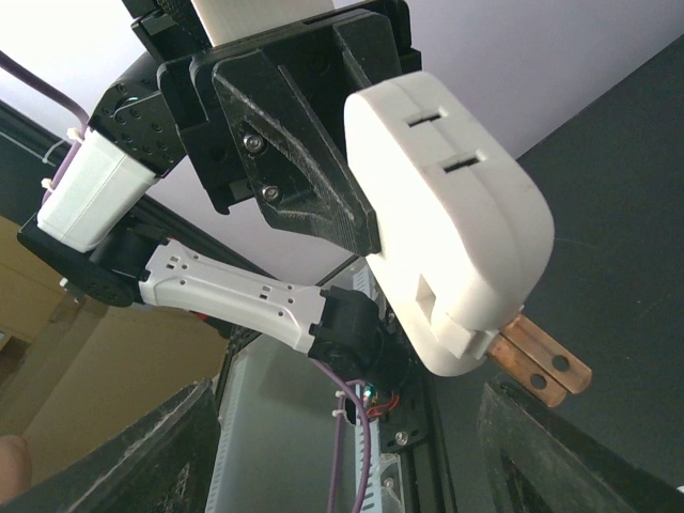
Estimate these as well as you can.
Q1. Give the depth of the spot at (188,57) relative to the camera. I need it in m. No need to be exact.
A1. Approximately 0.15 m.

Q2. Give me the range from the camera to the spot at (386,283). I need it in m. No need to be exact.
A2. Approximately 0.12 m.

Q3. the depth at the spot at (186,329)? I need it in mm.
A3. Approximately 3221 mm.

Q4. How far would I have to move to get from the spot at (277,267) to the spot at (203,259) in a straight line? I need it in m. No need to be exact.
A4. Approximately 0.39 m.

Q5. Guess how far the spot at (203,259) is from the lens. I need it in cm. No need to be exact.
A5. Approximately 46 cm.

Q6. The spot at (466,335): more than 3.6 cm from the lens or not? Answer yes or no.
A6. Yes.

